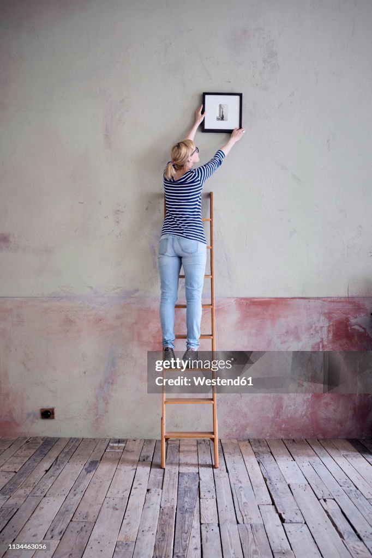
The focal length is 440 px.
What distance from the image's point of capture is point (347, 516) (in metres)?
2.55

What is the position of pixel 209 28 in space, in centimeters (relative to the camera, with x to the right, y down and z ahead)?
(19, -203, 353)

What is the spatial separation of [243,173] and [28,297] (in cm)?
209

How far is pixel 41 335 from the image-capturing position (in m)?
3.69

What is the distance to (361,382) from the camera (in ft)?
12.2

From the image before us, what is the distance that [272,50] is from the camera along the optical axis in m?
3.56

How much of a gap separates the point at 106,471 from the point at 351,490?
1663 mm

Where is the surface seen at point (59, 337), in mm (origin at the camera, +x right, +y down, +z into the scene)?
(-1067, 495, 3686)

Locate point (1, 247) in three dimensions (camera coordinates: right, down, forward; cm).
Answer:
(-155, -26, 367)

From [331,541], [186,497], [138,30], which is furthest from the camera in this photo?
[138,30]

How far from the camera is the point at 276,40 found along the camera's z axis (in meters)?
3.55

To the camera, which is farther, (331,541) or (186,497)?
(186,497)

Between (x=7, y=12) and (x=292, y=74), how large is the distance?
7.80ft

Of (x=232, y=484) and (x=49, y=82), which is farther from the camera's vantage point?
(x=49, y=82)

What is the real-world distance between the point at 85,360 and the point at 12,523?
4.65 ft

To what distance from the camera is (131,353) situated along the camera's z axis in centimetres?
368

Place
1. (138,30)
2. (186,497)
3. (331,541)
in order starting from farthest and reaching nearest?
1. (138,30)
2. (186,497)
3. (331,541)

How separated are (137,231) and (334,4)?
8.03ft

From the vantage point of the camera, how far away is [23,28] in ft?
11.7

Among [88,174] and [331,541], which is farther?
[88,174]

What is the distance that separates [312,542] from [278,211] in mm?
2384

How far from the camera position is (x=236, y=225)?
3646mm

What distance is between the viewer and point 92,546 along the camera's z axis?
2.27 metres
